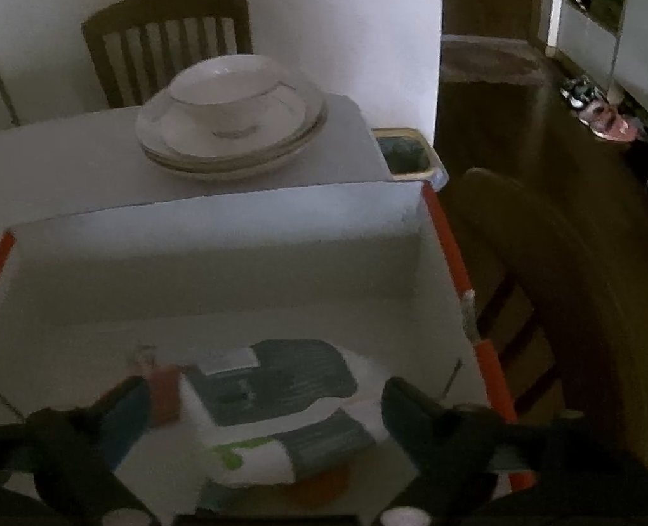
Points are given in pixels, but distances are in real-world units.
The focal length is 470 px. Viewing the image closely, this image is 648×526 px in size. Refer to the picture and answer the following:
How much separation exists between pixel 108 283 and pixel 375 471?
0.733 ft

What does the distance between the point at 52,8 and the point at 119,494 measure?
1.395 meters

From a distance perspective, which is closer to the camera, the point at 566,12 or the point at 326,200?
the point at 326,200

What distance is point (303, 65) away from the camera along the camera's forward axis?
48.26 inches

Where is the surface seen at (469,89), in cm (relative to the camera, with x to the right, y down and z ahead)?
(74.7, -86.6, 220.2)

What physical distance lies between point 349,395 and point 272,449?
6.0 centimetres

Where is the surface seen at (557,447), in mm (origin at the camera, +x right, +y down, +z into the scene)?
(48, 36, 82)

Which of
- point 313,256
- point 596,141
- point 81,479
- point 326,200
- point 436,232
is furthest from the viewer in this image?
point 596,141

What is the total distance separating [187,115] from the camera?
48.9 centimetres

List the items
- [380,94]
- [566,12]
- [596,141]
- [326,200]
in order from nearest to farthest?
[326,200] < [380,94] < [596,141] < [566,12]

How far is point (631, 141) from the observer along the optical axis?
6.133 ft

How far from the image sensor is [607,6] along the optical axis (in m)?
1.851

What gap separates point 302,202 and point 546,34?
9.713ft

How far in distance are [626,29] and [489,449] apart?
2518mm

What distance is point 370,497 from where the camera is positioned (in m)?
0.254

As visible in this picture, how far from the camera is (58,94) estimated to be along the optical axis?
121.2 cm

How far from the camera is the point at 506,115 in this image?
2.040m

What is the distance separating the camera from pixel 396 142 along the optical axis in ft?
4.470

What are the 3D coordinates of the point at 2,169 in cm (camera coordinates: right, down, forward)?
(-43.5, -13.4, 53.3)

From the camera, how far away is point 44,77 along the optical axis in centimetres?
116.0

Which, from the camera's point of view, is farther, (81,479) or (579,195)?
(579,195)

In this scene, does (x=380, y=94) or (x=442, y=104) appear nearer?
(x=380, y=94)

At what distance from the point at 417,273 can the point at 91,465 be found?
10.75 inches
